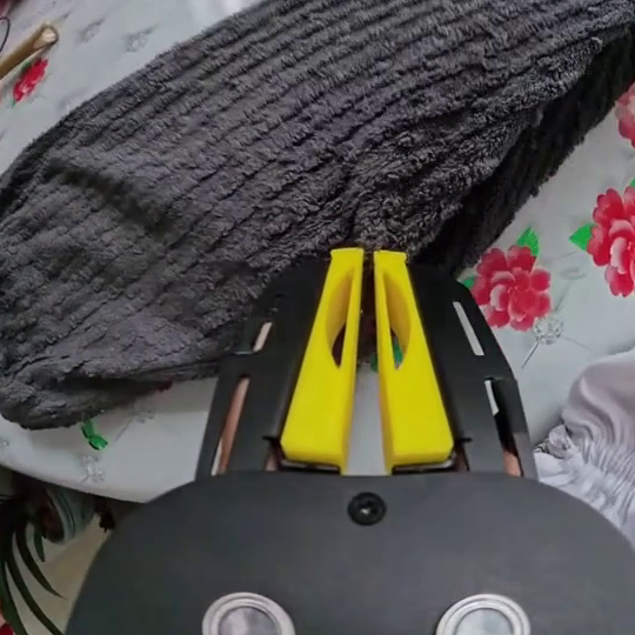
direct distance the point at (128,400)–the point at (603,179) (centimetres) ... 42.2
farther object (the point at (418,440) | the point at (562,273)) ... point at (562,273)
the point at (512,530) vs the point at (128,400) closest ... point at (512,530)
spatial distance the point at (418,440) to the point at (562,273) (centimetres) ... 20.8
